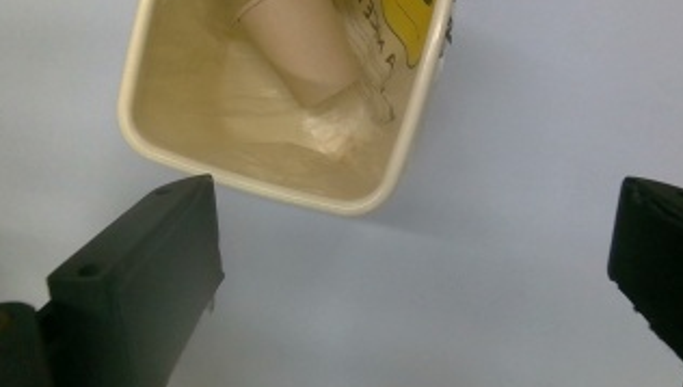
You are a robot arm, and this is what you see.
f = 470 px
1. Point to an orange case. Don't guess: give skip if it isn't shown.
skip
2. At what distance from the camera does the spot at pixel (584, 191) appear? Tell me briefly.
Approximately 38.6 cm.
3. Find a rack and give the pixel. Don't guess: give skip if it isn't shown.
skip
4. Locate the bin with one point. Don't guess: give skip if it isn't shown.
(271, 169)
